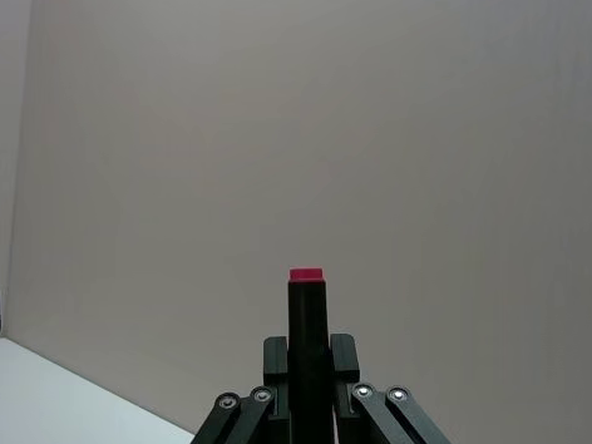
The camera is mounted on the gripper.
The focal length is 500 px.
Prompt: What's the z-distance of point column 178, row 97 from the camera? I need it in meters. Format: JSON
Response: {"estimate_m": 0.551}

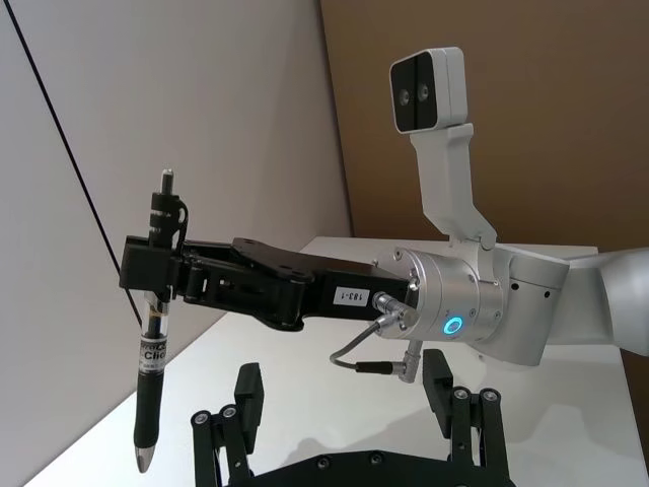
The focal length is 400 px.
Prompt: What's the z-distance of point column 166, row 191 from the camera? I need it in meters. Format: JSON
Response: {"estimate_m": 0.181}

